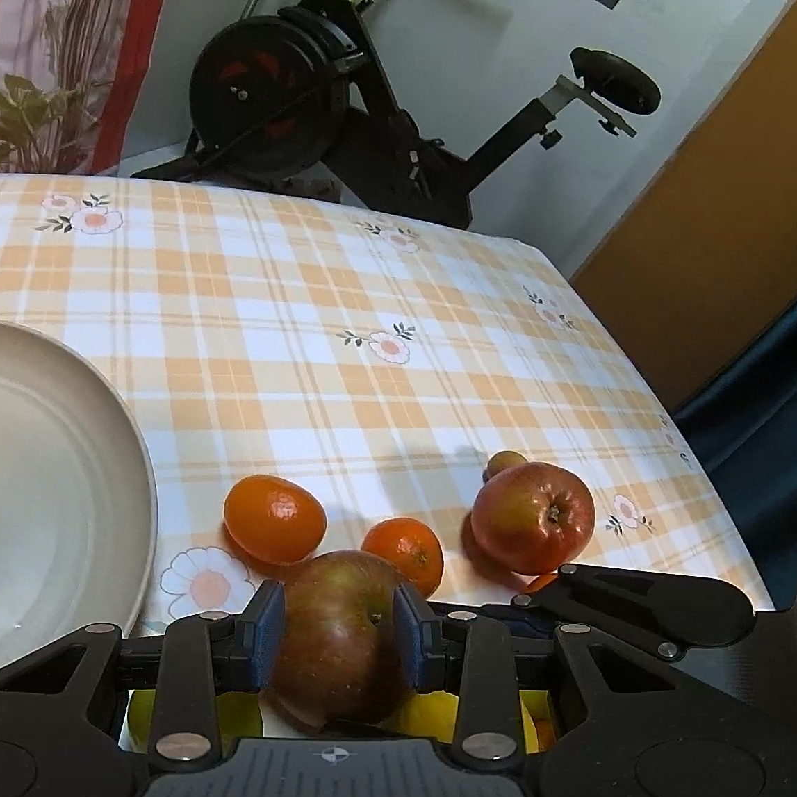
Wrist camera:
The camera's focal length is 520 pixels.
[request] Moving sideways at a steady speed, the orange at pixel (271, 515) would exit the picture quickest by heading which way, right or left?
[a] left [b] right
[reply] a
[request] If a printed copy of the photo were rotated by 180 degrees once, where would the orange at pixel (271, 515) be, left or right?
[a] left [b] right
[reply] b
